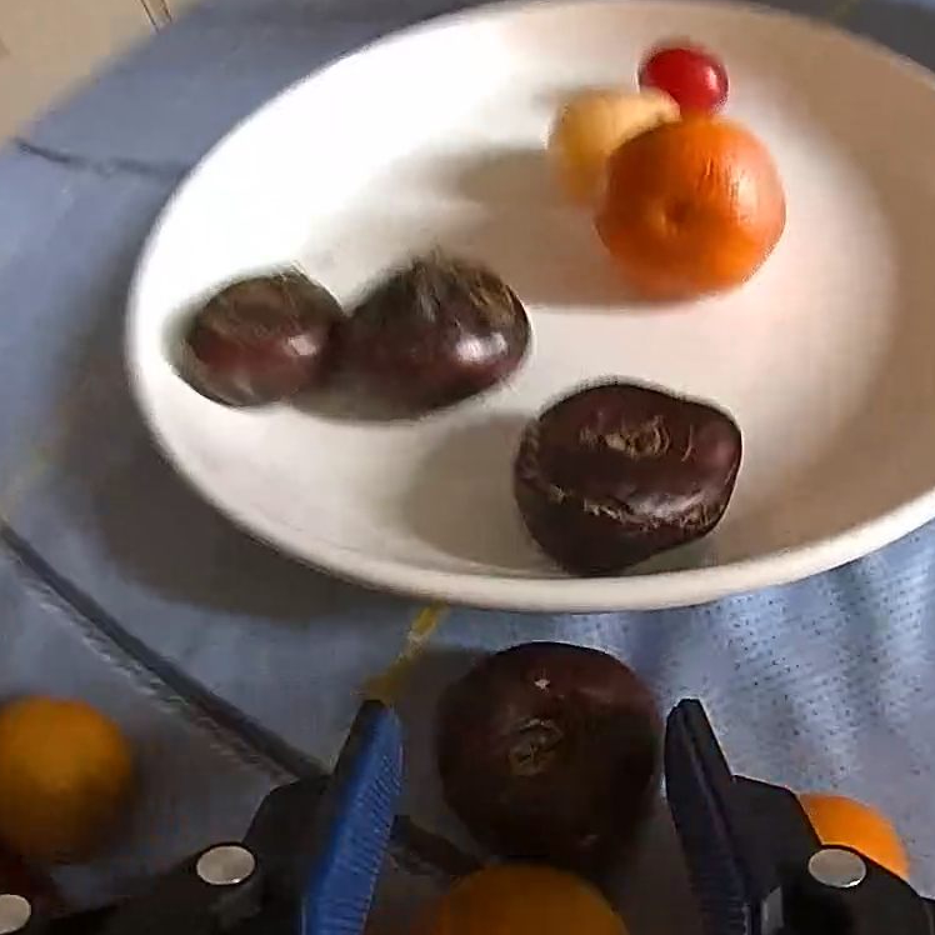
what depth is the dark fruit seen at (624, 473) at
14.0cm
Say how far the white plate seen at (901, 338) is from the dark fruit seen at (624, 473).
9.5cm
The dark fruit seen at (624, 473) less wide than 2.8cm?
no
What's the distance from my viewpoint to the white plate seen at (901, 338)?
17.8cm
